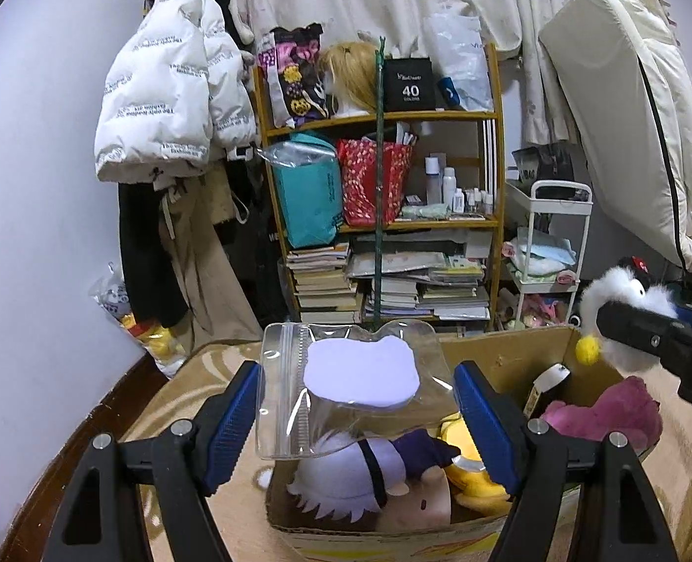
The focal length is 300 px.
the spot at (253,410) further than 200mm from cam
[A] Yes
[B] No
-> [B]
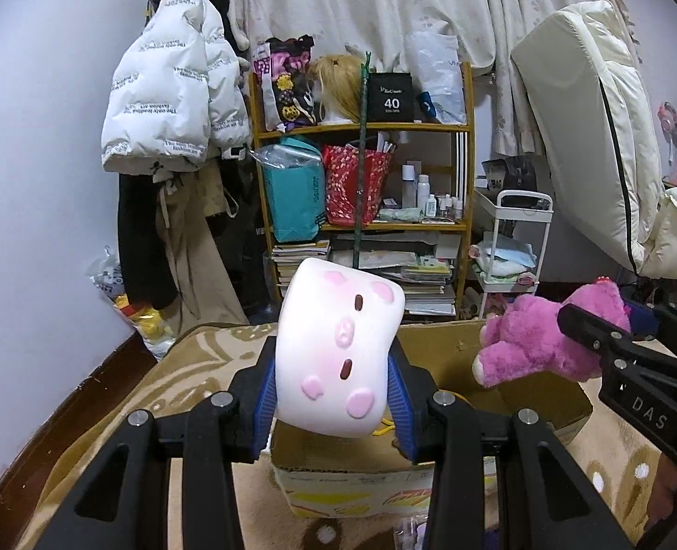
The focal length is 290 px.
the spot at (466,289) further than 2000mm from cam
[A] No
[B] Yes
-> [A]
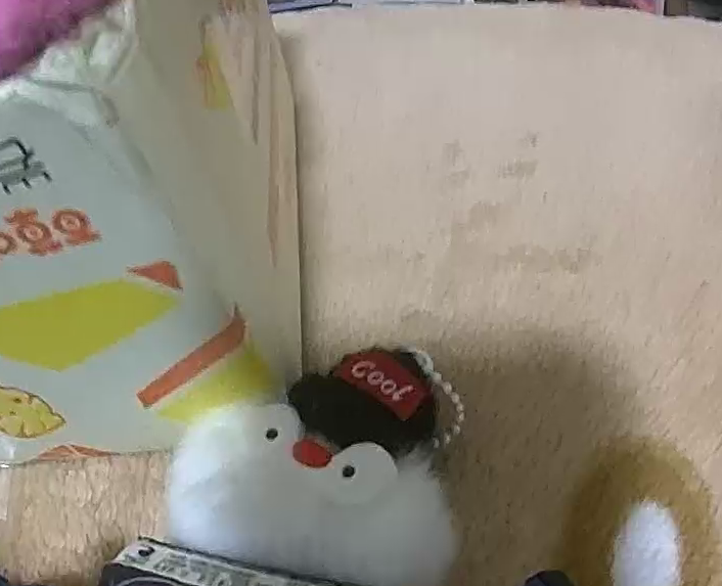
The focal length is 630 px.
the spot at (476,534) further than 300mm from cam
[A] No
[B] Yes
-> [A]
